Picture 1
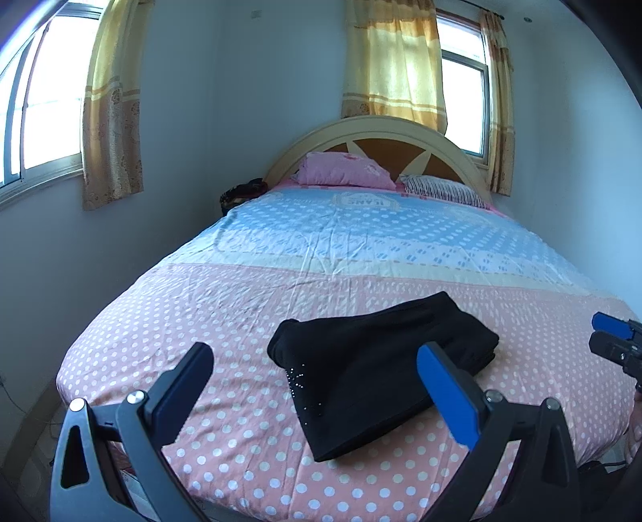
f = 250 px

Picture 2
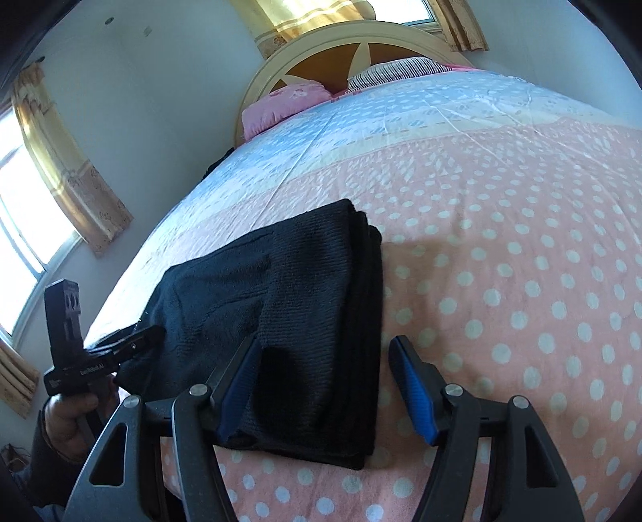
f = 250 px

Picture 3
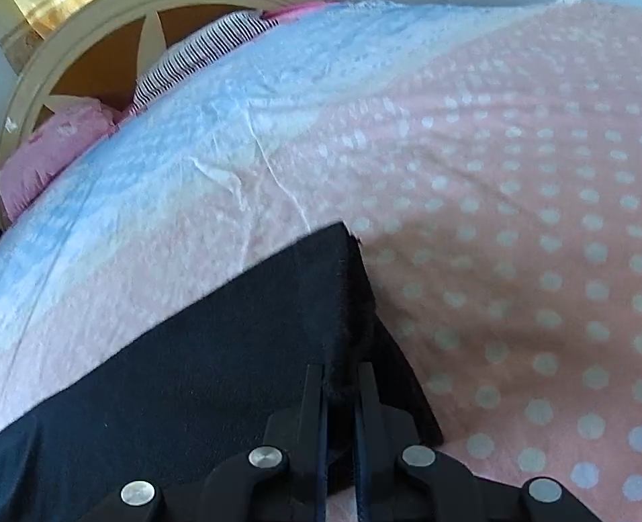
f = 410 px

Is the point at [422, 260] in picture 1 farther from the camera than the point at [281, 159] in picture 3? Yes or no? yes
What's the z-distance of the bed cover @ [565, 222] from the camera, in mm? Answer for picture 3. about 163 millimetres
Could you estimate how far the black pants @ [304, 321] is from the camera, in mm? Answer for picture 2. about 117 millimetres
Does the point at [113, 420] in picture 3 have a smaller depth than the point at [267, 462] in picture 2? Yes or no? no
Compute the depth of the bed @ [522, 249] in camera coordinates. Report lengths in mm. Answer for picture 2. about 111 millimetres
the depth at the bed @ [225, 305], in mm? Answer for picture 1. about 379 millimetres
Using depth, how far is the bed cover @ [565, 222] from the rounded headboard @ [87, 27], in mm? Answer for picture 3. about 1950 millimetres
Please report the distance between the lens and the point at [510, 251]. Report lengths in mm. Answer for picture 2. about 115 millimetres
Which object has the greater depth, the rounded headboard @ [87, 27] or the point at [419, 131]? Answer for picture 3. the rounded headboard @ [87, 27]
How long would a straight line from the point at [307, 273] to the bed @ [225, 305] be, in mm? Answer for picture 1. about 179 millimetres
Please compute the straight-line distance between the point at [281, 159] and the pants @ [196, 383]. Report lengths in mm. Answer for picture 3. about 251 millimetres
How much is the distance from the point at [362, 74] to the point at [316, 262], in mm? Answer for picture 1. about 1761 millimetres
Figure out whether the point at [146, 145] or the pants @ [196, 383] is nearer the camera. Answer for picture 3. the pants @ [196, 383]
